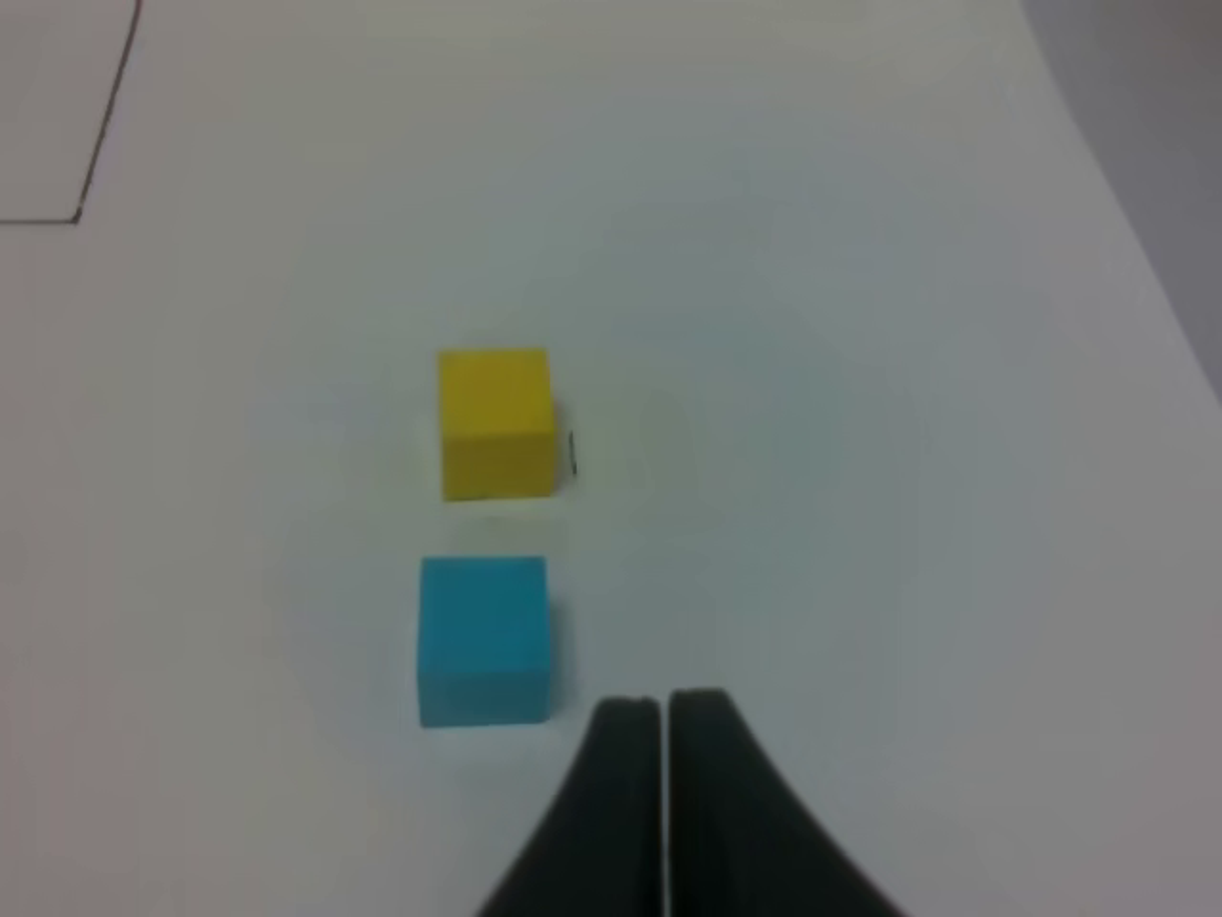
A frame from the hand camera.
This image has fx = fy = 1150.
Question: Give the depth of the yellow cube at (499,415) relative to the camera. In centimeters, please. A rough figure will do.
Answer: 39 cm.

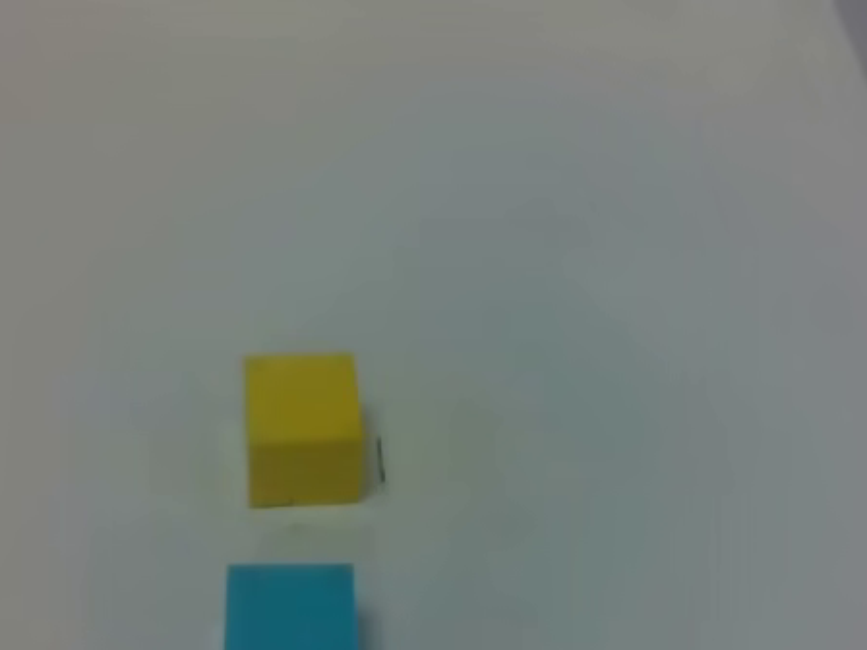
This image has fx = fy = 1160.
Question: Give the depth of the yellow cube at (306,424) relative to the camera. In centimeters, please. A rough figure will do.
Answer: 39 cm.

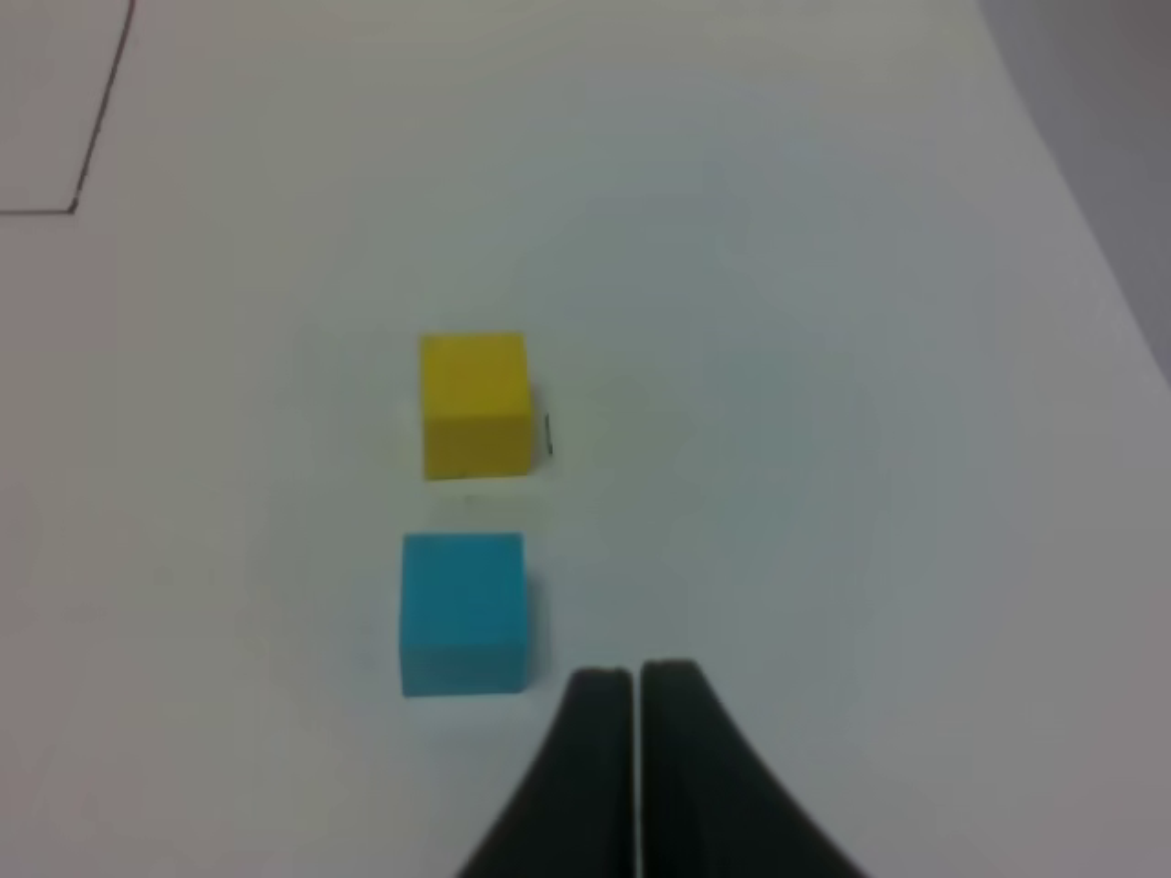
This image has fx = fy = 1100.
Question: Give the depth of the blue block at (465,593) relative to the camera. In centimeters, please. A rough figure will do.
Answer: 34 cm.

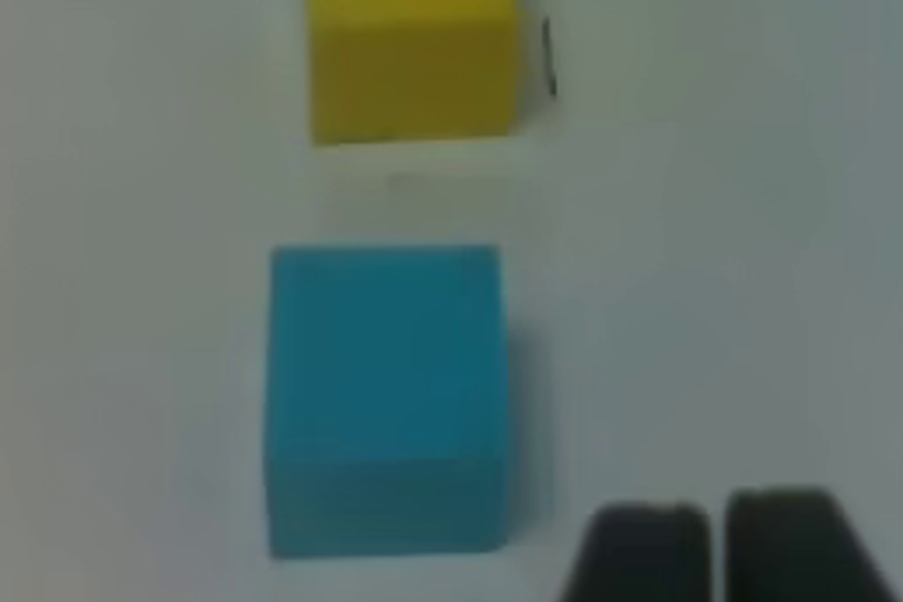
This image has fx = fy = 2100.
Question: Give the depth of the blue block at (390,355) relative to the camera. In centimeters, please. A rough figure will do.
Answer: 34 cm.

